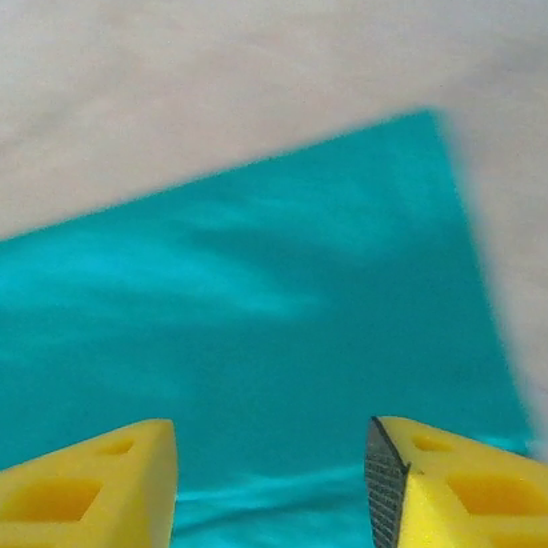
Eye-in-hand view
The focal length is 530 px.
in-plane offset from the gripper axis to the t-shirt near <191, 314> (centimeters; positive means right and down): -2.9, 3.6
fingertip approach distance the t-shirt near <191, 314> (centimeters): 9.7
